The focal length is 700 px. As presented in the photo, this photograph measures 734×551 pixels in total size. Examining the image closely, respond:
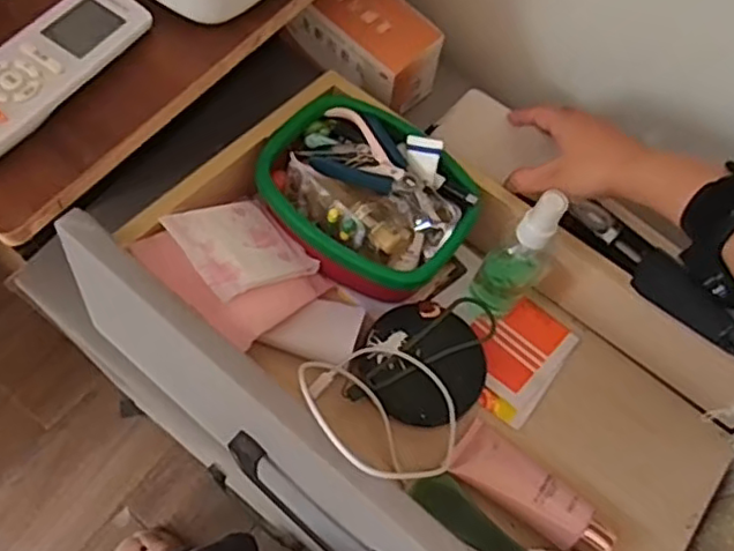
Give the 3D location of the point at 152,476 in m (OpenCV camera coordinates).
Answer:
(-0.292, 0.274, 0.947)

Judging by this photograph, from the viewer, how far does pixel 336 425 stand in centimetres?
49.3

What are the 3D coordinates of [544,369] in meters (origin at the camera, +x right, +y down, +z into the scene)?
(0.135, 0.072, 0.542)

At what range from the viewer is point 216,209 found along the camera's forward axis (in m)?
0.497

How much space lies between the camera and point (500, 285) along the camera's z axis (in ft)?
1.783

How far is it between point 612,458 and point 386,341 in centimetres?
19.1

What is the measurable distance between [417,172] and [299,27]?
20.7 cm

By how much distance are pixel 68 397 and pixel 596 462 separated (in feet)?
2.449

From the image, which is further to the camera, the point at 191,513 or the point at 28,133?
the point at 191,513

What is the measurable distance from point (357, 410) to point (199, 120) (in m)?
0.284

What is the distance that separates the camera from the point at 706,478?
53.0 centimetres

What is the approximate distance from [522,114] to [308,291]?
0.720 ft

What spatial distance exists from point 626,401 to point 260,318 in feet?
0.954

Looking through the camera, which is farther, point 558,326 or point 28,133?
point 558,326

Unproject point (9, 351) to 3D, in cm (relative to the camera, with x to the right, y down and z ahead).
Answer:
(-51.6, 11.0, 99.7)

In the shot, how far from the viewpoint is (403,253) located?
1.674ft

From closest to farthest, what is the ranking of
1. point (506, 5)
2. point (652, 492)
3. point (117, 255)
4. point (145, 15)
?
point (117, 255), point (145, 15), point (652, 492), point (506, 5)

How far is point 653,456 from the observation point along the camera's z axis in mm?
531

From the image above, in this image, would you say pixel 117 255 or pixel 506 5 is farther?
pixel 506 5

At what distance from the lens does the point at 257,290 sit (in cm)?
48.0

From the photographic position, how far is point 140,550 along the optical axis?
854mm

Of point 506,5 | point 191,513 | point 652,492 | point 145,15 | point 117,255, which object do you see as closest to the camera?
point 117,255

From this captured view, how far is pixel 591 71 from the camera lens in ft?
2.063
